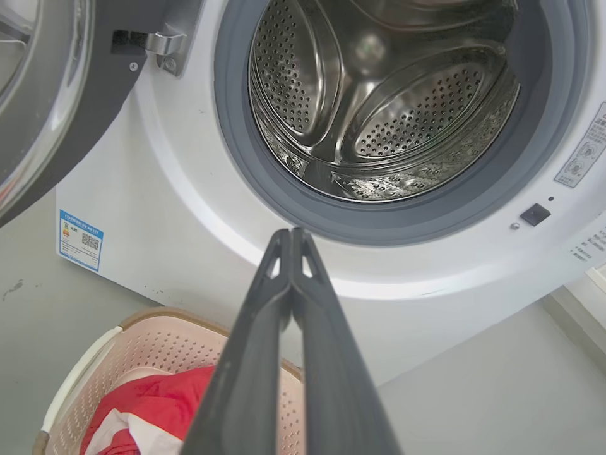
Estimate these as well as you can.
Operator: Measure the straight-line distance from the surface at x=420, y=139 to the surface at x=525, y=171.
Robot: 43.7 cm
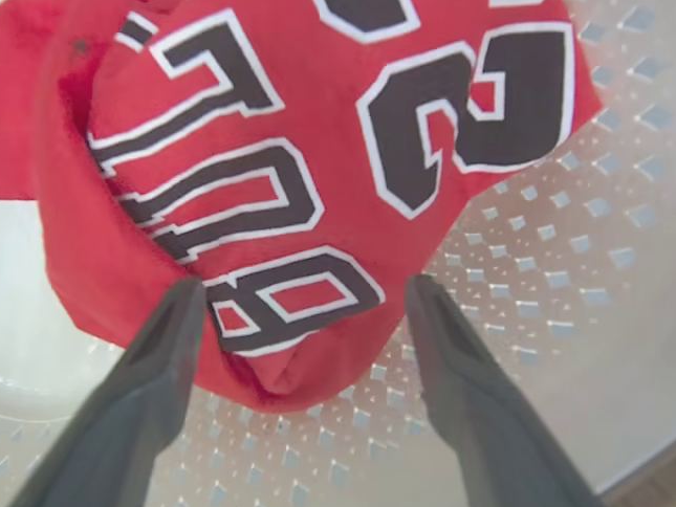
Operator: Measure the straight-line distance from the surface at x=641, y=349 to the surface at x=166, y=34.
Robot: 13.9 cm
